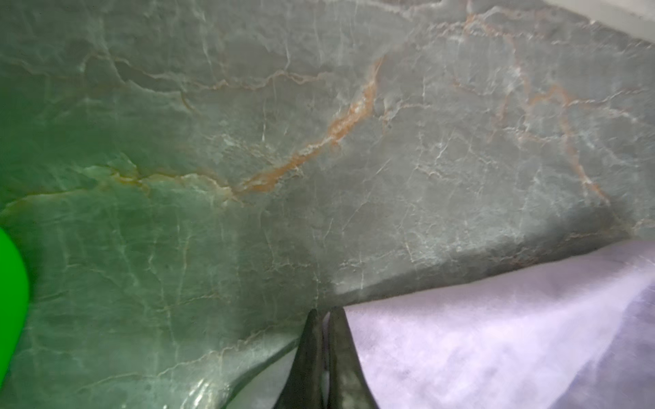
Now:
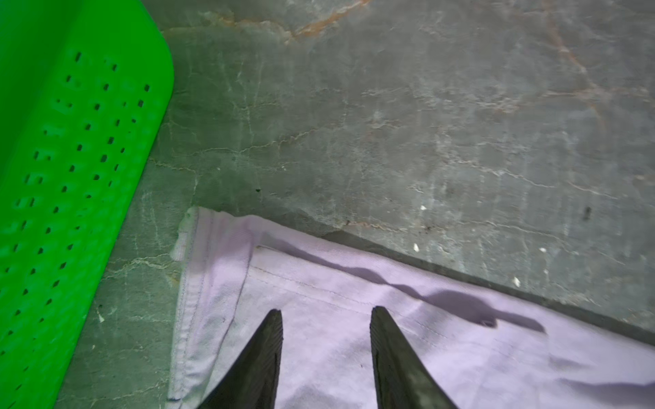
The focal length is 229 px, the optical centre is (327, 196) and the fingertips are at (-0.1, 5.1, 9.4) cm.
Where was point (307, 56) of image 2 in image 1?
[258, 221]
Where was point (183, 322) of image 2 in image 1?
out of view
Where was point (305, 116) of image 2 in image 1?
[258, 307]
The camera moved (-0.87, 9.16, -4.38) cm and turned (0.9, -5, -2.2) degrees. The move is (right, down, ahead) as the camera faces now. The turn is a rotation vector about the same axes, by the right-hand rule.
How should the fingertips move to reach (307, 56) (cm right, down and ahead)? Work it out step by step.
Match in image 1: (258, 221)
Lens distortion: small
Corrected for the turn = (258, 221) rotated by (-0.9, 5, 2.2) degrees = (278, 222)
Parallax in y = 222 - 56 = 166 px
Pixels from centre = 222 - 196 = 26 px
Depth = (focal length * move down - pixels from centre * move ahead) / parallax = (229 * 9.16 - 26 * (-4.38)) / 166 = (2097.64 - (-113.88)) / 166 = 2211.52 / 166 = 13.3 cm
Right of the camera ≈ -1.1 cm
Down from the camera ≈ -7.6 cm
Offset = (right, down, depth) - fingertips = (-1.1, -7.6, 13.3) - (-0.1, 5.1, 9.4) = (-1.0, -12.7, 3.9) cm
Between the fingers? no
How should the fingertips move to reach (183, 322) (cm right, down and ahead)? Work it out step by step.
Match in image 1: out of view, so can't triangulate
Estimated depth ≈ 13.8 cm
Right of the camera ≈ -8.7 cm
Down from the camera ≈ 7.1 cm
Offset = (right, down, depth) - fingertips = (-8.7, 7.1, 13.8) - (-0.1, 5.1, 9.4) = (-8.6, 2.0, 4.4) cm
Between the fingers? no
